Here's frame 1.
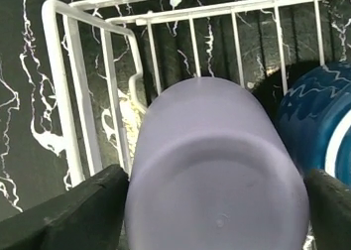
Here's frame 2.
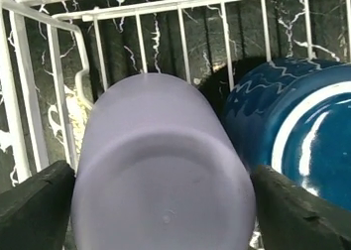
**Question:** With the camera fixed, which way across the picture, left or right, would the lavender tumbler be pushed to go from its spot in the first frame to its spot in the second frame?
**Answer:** Left.

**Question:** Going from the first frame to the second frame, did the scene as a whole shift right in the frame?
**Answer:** No.

